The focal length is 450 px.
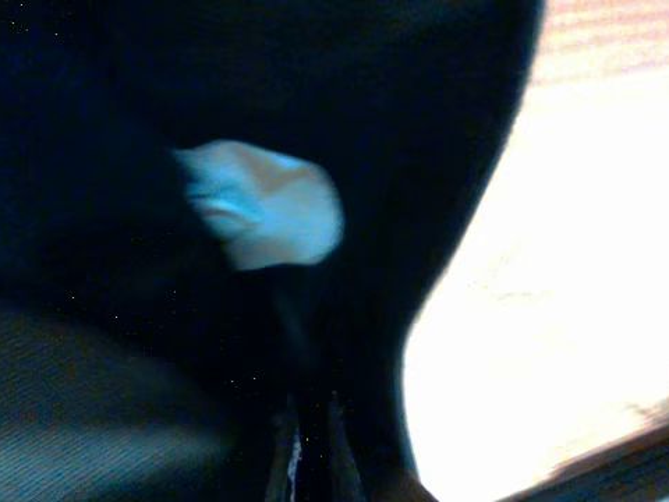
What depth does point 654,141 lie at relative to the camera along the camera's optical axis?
0.570 feet

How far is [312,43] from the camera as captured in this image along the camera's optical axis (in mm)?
119

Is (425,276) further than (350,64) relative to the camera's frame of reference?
Yes

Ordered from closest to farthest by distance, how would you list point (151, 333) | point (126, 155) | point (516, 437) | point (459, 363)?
point (126, 155) < point (151, 333) < point (459, 363) < point (516, 437)

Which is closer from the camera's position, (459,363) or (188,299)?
(188,299)

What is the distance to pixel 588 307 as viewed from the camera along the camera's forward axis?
0.678 feet

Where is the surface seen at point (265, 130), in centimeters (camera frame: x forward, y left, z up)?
(12.8, 2.0, 3.4)

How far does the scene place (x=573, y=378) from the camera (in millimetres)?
228

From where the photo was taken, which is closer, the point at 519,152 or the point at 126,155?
the point at 126,155

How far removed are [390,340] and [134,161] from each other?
110 mm

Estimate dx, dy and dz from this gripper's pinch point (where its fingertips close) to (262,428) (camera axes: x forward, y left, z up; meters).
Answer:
(-0.021, 0.006, 0.005)

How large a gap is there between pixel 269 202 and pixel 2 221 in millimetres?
70

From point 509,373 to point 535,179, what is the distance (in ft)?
0.307

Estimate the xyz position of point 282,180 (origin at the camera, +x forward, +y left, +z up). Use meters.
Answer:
(0.135, 0.016, 0.021)

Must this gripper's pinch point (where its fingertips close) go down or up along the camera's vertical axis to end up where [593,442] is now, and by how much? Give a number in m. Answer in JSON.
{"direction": "down", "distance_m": 0.077}

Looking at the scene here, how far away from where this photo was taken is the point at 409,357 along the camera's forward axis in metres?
0.182

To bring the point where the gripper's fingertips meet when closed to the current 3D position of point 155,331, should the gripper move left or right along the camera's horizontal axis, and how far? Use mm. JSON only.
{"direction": "left", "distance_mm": 50}

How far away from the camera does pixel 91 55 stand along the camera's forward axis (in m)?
0.103

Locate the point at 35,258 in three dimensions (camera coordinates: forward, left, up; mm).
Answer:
(116, 80, -2)

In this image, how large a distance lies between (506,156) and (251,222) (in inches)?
3.44

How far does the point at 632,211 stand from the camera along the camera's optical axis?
0.615 ft

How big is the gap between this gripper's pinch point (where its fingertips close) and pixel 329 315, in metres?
0.065

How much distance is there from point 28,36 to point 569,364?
9.54 inches

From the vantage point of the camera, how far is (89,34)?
100 mm

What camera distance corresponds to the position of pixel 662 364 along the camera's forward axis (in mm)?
251

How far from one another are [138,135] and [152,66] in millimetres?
18

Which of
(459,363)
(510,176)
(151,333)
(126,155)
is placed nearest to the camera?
(126,155)
